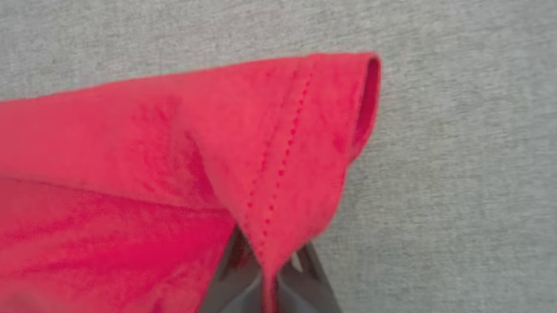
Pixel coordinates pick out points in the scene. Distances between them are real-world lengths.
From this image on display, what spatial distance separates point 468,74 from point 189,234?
0.113 metres

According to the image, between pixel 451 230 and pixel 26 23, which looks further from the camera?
pixel 26 23

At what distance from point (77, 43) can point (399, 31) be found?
136 millimetres

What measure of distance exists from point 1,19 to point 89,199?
0.348ft

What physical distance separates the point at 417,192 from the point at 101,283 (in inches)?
4.99

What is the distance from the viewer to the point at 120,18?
16.7 centimetres

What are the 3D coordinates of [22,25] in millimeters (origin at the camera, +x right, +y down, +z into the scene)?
(-120, -62, 177)

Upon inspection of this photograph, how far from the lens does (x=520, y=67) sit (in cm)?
13.7

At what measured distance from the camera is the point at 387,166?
0.471ft

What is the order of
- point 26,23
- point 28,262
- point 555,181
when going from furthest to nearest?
point 26,23 > point 28,262 > point 555,181

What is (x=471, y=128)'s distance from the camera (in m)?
0.139

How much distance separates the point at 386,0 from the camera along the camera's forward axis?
147 millimetres

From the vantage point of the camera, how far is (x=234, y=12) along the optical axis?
0.157 meters

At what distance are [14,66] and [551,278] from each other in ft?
0.775

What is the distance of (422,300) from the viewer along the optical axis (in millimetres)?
141

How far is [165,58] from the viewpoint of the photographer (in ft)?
0.531

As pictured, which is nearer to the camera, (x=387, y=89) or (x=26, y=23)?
(x=387, y=89)

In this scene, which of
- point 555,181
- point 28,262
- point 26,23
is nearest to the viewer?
point 555,181

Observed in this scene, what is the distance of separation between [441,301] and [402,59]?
0.088 metres

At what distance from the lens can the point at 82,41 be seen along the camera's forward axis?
17.0 centimetres

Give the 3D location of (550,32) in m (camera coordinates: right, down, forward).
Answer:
(0.091, -0.042, 0.136)

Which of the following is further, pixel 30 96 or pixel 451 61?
pixel 30 96

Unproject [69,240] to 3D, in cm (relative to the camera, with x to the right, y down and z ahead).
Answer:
(-8.7, 3.5, 15.4)
